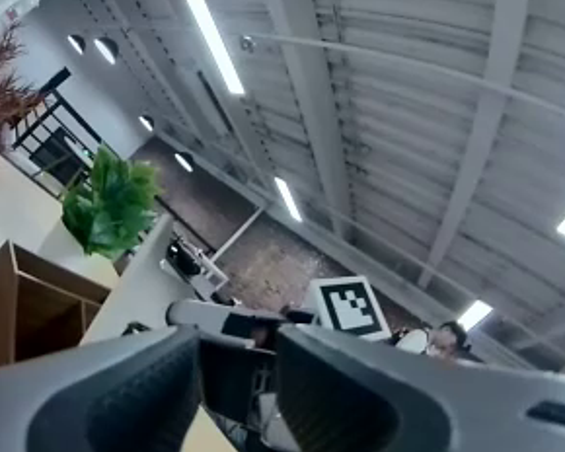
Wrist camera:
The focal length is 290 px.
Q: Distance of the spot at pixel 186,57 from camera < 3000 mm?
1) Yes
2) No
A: 2
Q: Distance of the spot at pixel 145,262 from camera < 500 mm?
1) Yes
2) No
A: 1
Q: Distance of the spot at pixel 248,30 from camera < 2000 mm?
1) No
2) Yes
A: 1
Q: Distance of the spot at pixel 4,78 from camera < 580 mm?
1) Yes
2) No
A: 1
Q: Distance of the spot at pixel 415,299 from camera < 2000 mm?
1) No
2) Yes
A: 1
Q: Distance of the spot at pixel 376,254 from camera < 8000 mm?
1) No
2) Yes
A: 2
